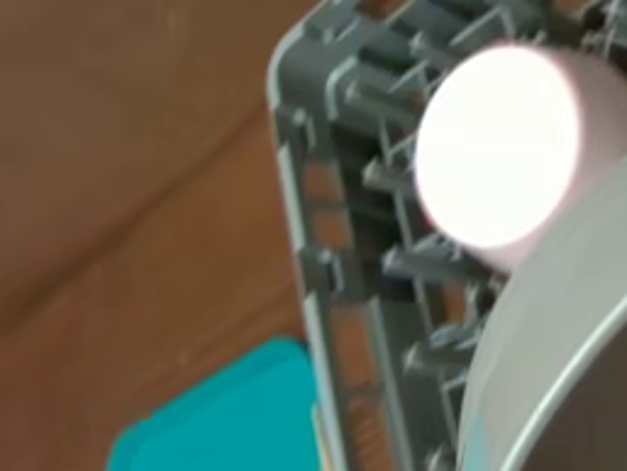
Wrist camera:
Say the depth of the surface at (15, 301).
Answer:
about 94.3 cm
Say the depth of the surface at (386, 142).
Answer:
about 53.2 cm
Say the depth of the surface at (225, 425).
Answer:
about 64.6 cm
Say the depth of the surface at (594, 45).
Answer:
about 42.4 cm
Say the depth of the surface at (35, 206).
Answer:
about 76.7 cm
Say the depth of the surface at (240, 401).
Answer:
about 63.6 cm
